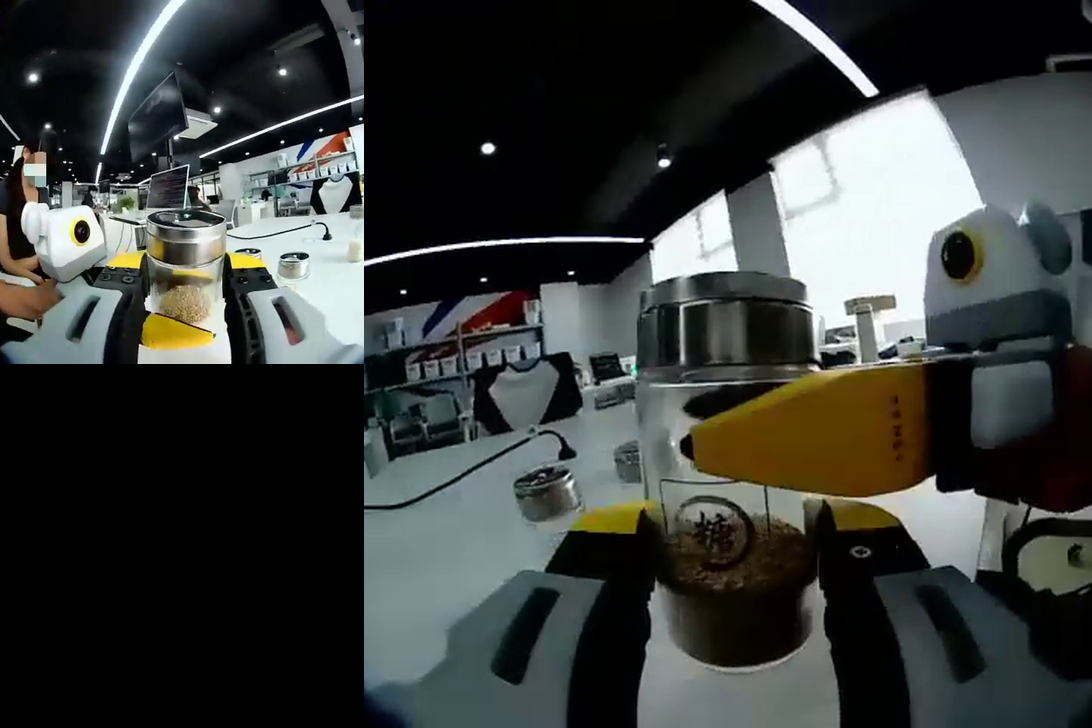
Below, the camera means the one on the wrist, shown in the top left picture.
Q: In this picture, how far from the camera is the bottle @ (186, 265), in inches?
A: 3.2 in.
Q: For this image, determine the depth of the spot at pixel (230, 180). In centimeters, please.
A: 571.8 cm.
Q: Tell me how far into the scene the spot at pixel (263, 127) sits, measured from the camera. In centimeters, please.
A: 387.2 cm.
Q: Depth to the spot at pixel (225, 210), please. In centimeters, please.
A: 247.3 cm.
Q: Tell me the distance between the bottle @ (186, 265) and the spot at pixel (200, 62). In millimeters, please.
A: 2694 mm.
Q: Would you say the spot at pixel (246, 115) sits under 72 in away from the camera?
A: No.
